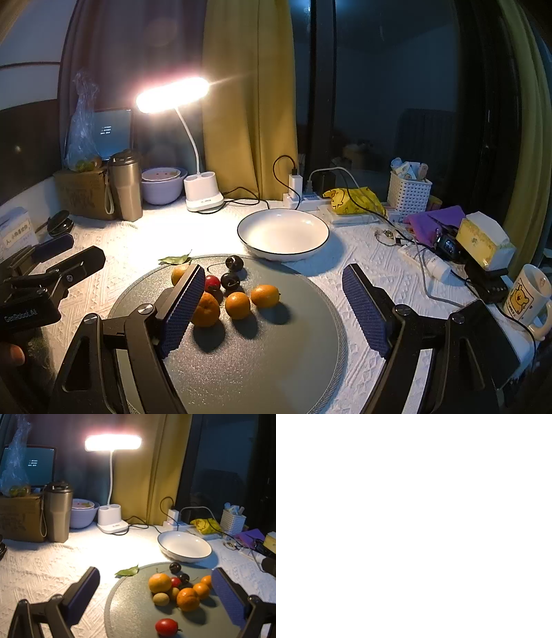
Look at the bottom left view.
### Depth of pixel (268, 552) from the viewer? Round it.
That's 39 centimeters.

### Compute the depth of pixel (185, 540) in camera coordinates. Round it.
That's 47 centimeters.

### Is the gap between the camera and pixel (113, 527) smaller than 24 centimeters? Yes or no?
no

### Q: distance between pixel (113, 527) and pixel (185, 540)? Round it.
Around 26 centimeters.

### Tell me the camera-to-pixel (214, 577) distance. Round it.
The camera is 10 centimeters from pixel (214, 577).

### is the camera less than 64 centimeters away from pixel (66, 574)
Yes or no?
yes

